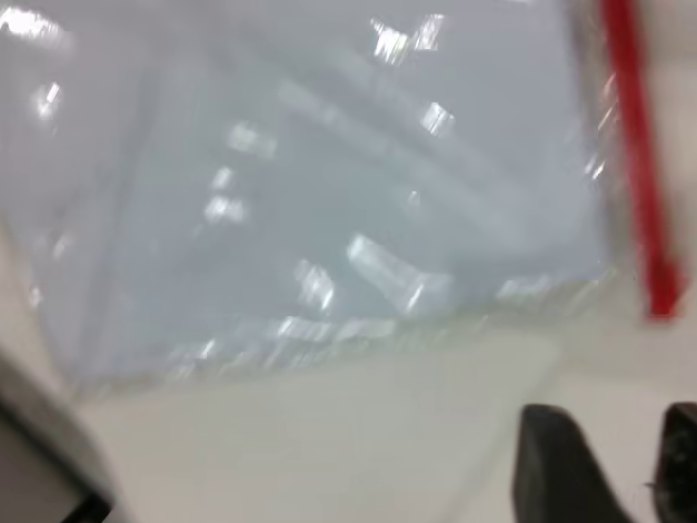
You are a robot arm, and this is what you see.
Input: Which is nearer to the camera, would you say: pixel 449,450 or the strip at 638,163?
Output: the strip at 638,163
Input: Does the bag at 327,184 sit beyond the 140 mm mark from the camera?
Output: yes
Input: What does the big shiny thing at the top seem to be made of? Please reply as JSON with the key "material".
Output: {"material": "clear plastic"}
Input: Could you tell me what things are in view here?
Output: A shiny clear bag with a red strip along its side, a pale surface, two dark gripper tips and part of a grey object in the corner.
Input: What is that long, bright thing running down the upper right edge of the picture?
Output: A red strip, perhaps a zipper
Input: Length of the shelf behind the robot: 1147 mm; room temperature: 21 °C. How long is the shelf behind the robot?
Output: 1147 mm
